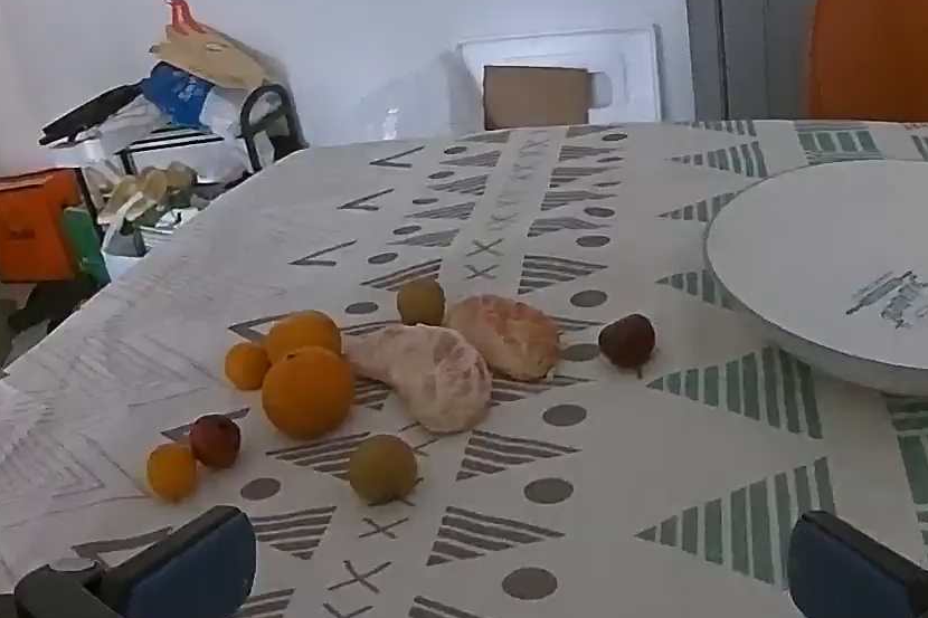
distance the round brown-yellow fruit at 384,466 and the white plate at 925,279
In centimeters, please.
Looks like 28.1 centimeters.
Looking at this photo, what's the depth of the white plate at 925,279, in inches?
I'd say 15.5 inches.
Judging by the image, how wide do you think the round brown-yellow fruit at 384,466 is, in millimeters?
28 millimeters
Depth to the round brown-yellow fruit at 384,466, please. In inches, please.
It's roughly 12.6 inches from the lens.
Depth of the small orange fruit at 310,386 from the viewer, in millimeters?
About 360 millimeters.
